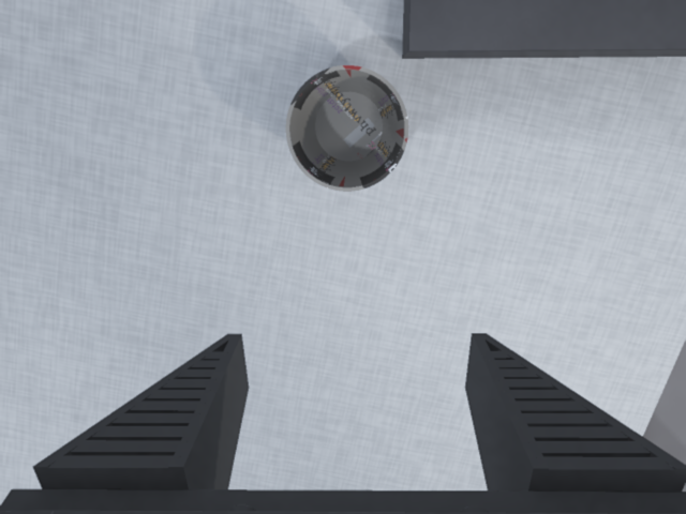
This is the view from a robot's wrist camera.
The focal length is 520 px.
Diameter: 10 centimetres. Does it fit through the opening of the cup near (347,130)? Nope.
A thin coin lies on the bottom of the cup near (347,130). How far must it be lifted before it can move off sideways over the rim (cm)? 4
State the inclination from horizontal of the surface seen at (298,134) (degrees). 81
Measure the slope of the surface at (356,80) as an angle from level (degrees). 76
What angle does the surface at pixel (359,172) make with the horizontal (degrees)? 76
